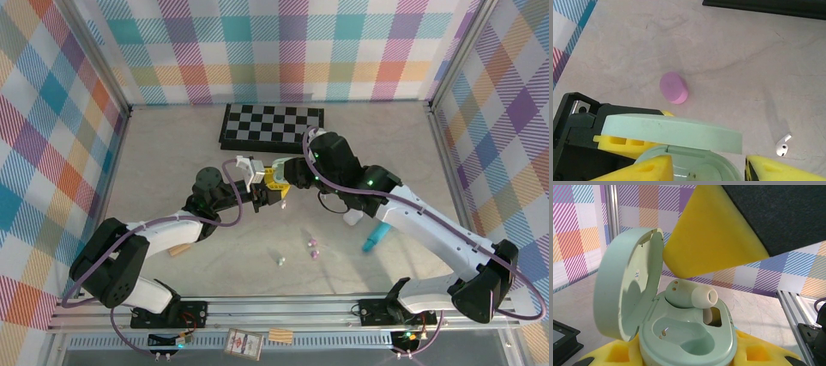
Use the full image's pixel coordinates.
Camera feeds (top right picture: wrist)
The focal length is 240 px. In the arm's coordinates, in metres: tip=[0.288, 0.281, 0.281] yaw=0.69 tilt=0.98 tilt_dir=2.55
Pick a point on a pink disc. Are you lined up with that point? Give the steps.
Pink disc: at (674, 87)
Where the gripper would land if lowered vertically: (720, 170)
Error right in the picture ~ -0.164 m
Error up in the picture ~ 0.158 m
Picture right, in the arm's axes = (cos(yaw), sin(yaw)) = (cos(0.69), sin(0.69)) = (0.771, 0.637)
Picture up, in the arm's axes = (-sin(yaw), cos(yaw)) = (-0.637, 0.771)
Move = error right * picture right + error up * picture up = -0.164 * (0.771, 0.637) + 0.158 * (-0.637, 0.771) = (-0.227, 0.017) m
Target = tip + move = (0.288, 0.281) + (-0.227, 0.017) = (0.061, 0.298) m
Length of the move = sqrt((-0.227)**2 + 0.017**2) = 0.228 m
Lined up (within 0.02 m)? 0.228 >= 0.02, so no
